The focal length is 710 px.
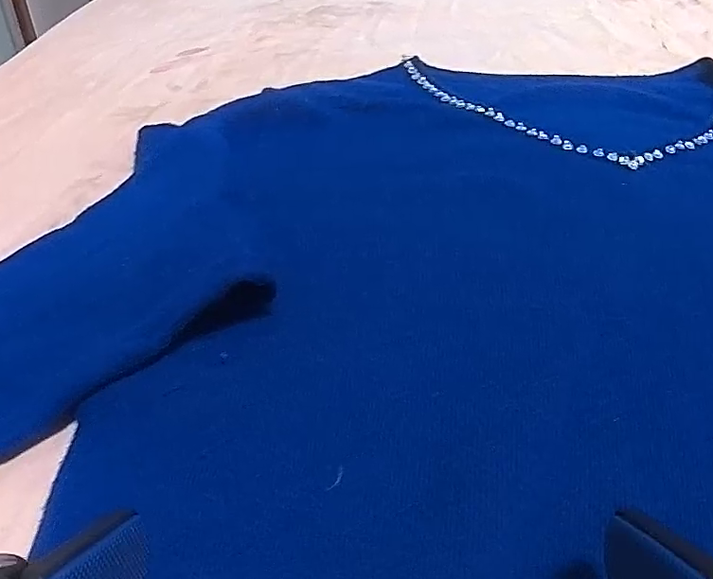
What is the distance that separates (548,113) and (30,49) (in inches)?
20.04

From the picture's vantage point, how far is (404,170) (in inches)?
12.21

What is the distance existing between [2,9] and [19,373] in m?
1.471

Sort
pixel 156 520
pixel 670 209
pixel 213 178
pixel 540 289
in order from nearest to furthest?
pixel 156 520 < pixel 540 289 < pixel 670 209 < pixel 213 178

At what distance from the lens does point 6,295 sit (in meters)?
0.259

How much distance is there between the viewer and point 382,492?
18.4 centimetres

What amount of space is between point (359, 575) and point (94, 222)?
197 mm

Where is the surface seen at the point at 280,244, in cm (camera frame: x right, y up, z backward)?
(-2.9, 1.7, -27.3)

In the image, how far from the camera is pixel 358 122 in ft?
1.156

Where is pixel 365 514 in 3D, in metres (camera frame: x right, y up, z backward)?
(0.002, -0.058, -0.179)

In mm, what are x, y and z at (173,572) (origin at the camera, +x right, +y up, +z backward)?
(-48, -73, -170)

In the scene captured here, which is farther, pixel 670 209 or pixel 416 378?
pixel 670 209

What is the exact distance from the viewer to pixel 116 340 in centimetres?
23.3

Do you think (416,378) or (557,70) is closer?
(416,378)

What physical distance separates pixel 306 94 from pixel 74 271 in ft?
0.582

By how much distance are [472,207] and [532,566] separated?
158 millimetres

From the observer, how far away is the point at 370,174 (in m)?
0.310

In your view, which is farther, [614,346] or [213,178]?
[213,178]

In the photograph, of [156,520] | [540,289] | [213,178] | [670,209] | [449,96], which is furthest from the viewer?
[449,96]

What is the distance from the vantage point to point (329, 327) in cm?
23.8

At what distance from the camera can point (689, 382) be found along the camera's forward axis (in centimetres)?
20.1

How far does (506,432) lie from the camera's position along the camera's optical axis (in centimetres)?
19.5

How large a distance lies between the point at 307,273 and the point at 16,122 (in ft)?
1.042
